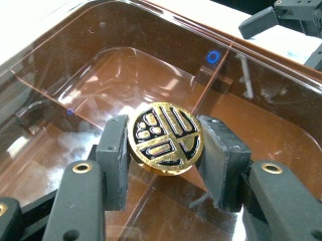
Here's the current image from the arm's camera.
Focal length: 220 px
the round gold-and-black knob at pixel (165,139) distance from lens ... 9.3 cm
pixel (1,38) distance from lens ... 23.2 cm
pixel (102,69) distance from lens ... 22.3 cm
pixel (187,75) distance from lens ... 23.2 cm
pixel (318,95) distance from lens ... 18.6 cm
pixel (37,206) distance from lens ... 6.2 cm
